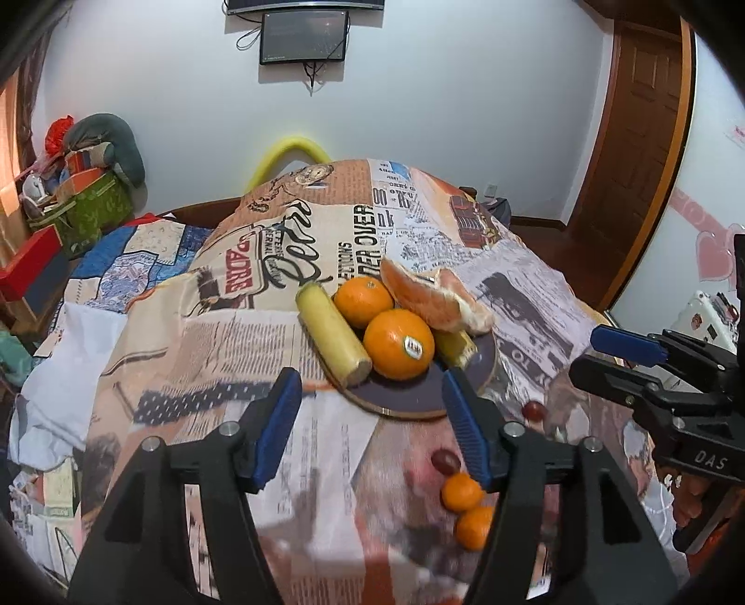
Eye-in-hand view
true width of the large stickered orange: 6.0 cm
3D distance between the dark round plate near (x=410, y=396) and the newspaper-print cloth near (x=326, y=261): 26.3 cm
